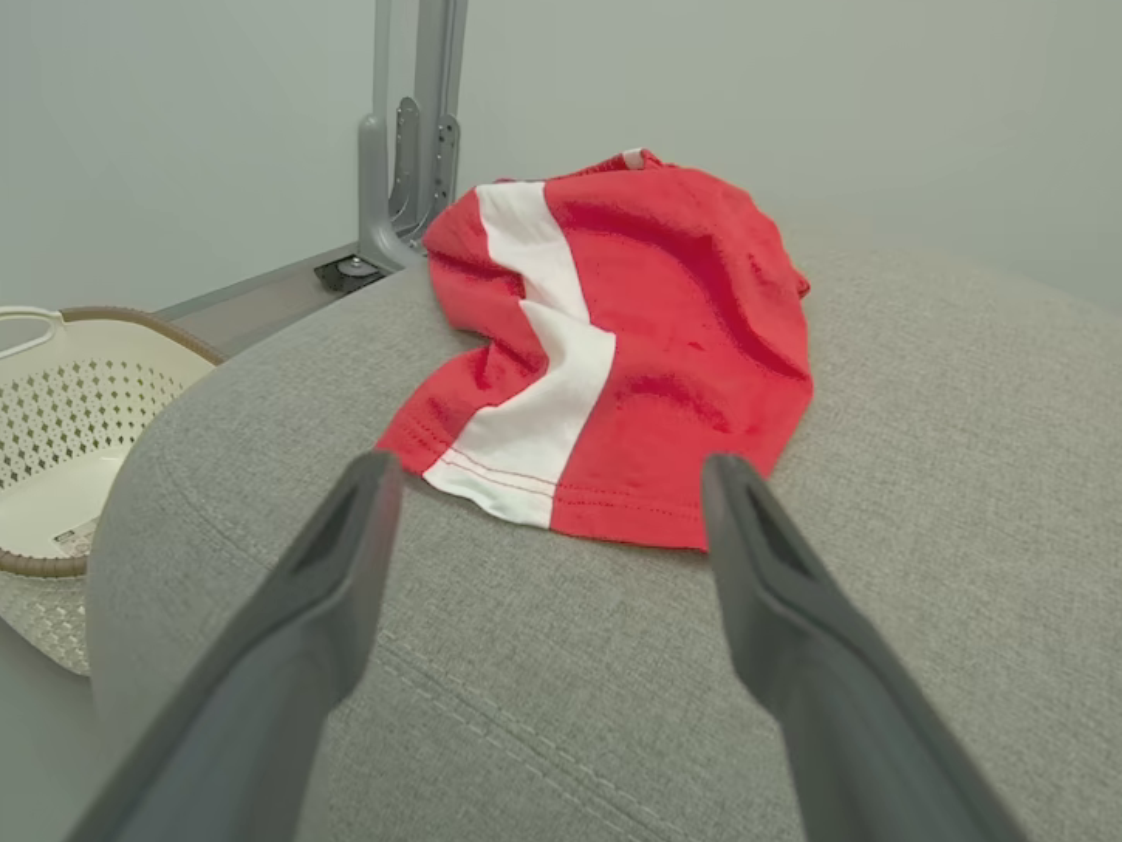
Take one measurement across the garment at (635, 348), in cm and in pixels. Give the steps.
Real size ≈ 15.8 cm
Opposite edges: (443, 307), (811, 387)
Size in the image = √((811 - 443)² + (387 - 307)²) = 377 px
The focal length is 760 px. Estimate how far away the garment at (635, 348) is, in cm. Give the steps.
Depth = focal length · real size / size in the image = 760 · 15.8 / 377 = 31.9 cm
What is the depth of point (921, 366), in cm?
33.8
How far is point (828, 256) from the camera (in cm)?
43.1
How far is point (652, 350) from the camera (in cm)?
27.7
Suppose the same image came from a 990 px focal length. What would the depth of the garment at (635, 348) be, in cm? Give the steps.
Depth = focal length · real size / size in the image = 990 · 15.8 / 377 = 41.5 cm
